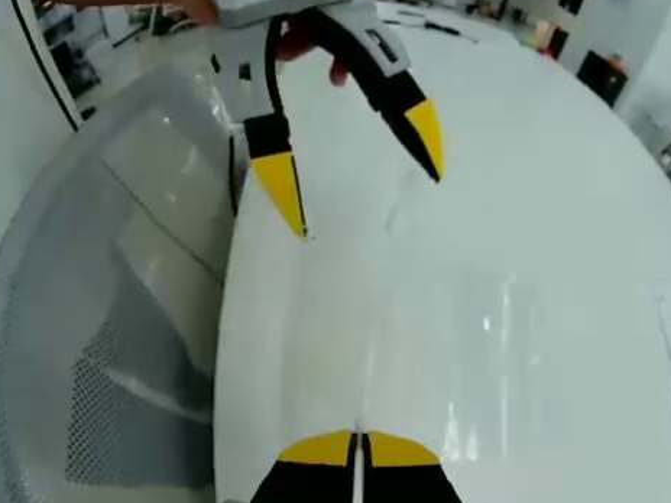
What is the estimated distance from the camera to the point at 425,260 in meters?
0.281

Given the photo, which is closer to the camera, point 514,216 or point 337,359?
point 337,359

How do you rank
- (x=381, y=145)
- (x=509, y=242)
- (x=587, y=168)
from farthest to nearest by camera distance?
(x=587, y=168) > (x=381, y=145) > (x=509, y=242)

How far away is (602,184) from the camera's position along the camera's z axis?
0.399 metres

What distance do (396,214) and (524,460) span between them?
0.268m

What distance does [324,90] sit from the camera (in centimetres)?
46.3

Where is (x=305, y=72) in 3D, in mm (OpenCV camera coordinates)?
(-60, -337, 505)

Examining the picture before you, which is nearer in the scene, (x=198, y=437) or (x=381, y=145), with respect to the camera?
(x=198, y=437)

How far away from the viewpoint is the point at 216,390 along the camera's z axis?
20.9cm

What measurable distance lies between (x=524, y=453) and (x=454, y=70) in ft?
2.377

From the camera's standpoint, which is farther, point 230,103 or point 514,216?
point 514,216

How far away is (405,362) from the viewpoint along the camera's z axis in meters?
0.227

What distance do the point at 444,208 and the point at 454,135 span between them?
165 mm

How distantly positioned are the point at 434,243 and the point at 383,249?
0.175 feet

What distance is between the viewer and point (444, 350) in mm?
233

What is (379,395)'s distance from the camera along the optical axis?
0.697 feet

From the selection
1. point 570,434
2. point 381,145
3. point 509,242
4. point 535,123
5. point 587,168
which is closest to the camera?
point 570,434

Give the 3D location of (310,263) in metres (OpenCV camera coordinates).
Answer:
(-0.023, 0.011, 0.275)

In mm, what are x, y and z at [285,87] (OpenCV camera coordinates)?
(-88, -281, 465)

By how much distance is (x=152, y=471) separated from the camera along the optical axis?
0.141 m

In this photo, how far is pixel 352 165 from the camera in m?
0.352

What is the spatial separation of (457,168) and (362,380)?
288mm

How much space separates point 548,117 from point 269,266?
65.9 centimetres
